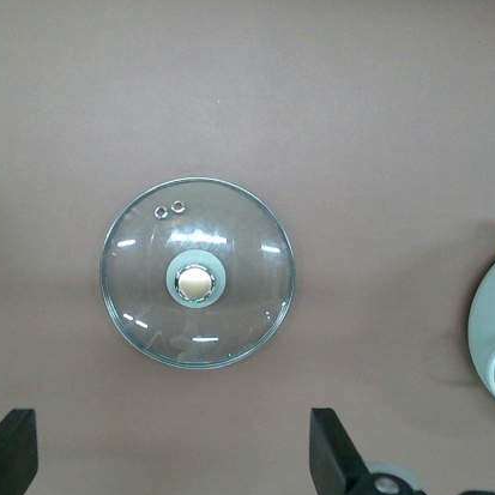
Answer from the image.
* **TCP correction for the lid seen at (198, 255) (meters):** 0.003 to the right, then 0.014 up
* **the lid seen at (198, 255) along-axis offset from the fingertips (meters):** 0.385
